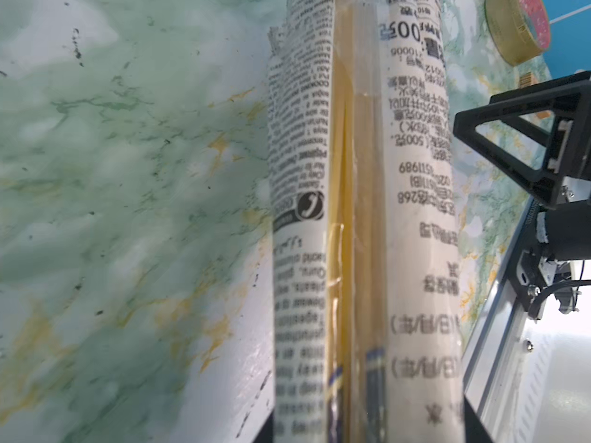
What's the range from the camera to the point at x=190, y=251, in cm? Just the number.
16.1

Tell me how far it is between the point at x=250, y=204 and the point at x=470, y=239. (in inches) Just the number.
8.0

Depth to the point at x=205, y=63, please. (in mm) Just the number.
173

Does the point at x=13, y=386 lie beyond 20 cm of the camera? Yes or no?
No

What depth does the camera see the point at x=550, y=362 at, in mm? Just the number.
305

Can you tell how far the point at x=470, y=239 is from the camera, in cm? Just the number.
26.5

